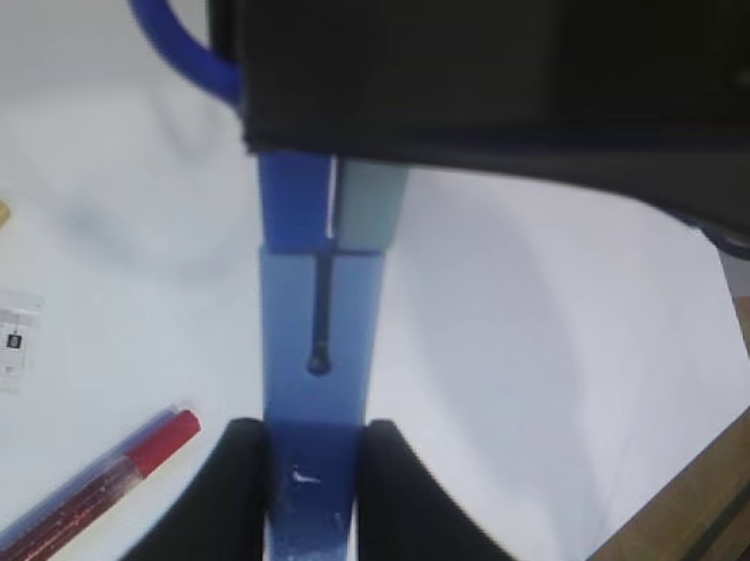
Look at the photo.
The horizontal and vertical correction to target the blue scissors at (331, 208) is 0 inches to the right and 2 inches up.
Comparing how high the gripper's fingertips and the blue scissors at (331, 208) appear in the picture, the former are lower.
